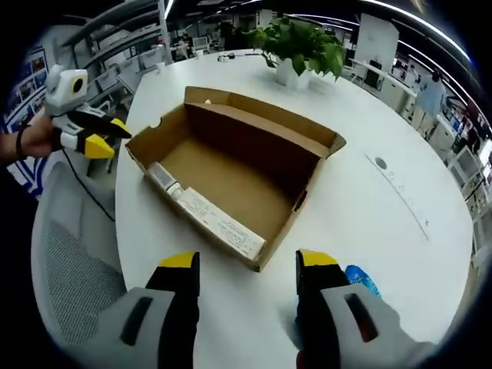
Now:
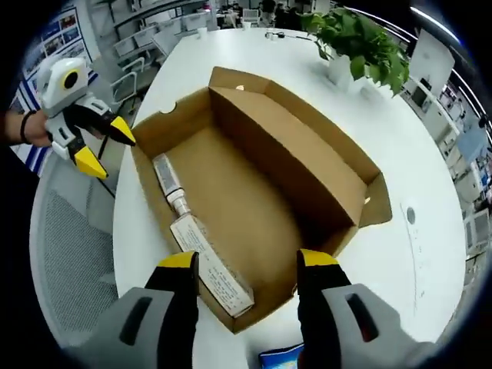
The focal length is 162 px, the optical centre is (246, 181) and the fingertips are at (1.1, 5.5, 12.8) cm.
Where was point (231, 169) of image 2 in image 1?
[214, 161]
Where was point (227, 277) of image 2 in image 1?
[235, 224]
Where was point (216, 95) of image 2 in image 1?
[192, 107]
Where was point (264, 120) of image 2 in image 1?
[233, 115]
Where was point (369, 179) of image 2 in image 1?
[329, 143]
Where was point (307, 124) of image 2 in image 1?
[267, 118]
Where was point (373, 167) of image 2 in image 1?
[330, 132]
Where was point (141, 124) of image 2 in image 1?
[136, 137]
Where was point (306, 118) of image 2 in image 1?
[266, 114]
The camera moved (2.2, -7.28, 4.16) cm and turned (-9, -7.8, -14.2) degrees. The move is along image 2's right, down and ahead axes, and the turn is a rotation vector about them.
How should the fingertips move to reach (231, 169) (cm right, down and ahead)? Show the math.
Same point in image 1: (214, 161)
Lens distortion: small
With the camera's turn undone = (214, 161) rotated by (9, 7.8, 14.2) degrees = (245, 130)
Disparity in y = 130 - 169 = -39 px
Pixels from centre = 130 - 181 = -51 px
Depth = (focal length * move down - pixels from centre * move ahead) / disparity = (162 * (-7.28) - (-51) * 4.16) / (-39) = (-1179.36 - (-212.16)) / (-39) = -967.2 / (-39) = 24.8 cm
Right of the camera = (x - centre x) * depth / focal length = (231 - 246) * 24.8 / 162 = -2.3 cm
Down from the camera = (y - centre y) * depth / focal length = (169 - 181) * 24.8 / 162 = -1.8 cm
Offset = (right, down, depth) - fingertips = (-2.3, -1.8, 24.8) - (1.1, 5.5, 12.8) = (-3.4, -7.3, 12.0) cm
Is that point where the fingertips would close? no
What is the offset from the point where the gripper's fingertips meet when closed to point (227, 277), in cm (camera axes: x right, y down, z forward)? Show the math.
Same point in image 1: (235, 224)
Lens distortion: too large to triangulate
Depth ≈ 13.4 cm
Right of the camera ≈ -1.8 cm
Down from the camera ≈ 9.0 cm
Offset = (right, down, depth) - fingertips = (-1.8, 9.0, 13.4) - (1.1, 5.5, 12.8) = (-2.9, 3.5, 0.6) cm
Is that point where the fingertips would close? no
